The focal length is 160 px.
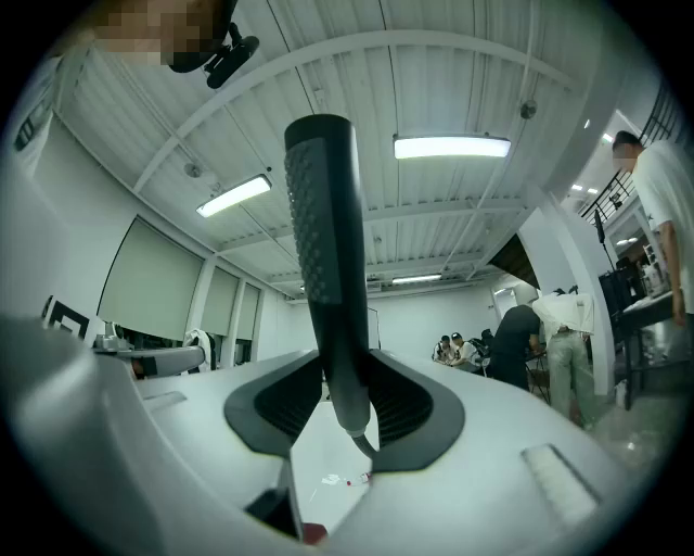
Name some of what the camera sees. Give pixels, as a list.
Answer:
- ribbed handle (324, 251)

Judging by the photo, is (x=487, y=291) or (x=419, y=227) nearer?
(x=419, y=227)

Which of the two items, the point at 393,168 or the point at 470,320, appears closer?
the point at 393,168

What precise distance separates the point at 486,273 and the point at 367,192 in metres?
4.250

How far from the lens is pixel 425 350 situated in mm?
4034

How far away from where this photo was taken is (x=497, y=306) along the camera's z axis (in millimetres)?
3851

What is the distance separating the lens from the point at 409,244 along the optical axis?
3053mm

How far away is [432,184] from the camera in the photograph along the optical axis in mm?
1804

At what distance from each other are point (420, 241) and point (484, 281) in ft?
10.783

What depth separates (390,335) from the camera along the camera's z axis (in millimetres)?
4428

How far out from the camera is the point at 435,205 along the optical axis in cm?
203.0

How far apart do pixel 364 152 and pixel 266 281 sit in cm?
385.3

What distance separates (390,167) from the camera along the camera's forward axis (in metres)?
1.648

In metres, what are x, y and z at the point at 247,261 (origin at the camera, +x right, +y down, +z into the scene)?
(-2.346, -0.282, 3.507)

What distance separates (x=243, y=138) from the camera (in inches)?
47.88

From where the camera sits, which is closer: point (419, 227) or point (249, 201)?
point (249, 201)

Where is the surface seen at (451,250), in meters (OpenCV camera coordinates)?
(2.254, -0.497, 3.212)

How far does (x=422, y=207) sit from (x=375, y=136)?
3.748ft
